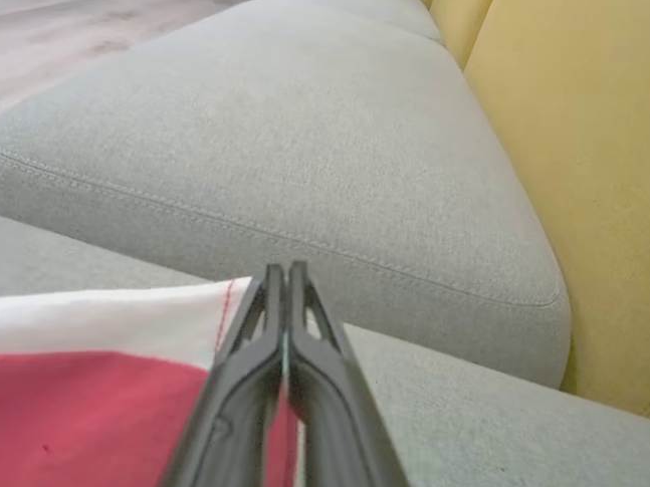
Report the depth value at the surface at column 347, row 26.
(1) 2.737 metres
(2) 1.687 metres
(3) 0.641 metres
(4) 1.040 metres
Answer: 4
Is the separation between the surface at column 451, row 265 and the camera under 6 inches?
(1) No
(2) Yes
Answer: 1
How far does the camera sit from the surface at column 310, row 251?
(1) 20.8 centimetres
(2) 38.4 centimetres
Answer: 2
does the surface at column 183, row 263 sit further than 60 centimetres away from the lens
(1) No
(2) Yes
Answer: 1
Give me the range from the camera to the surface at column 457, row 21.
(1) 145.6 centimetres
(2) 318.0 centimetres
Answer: 1
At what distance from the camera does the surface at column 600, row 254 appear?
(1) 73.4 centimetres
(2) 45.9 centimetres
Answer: 2
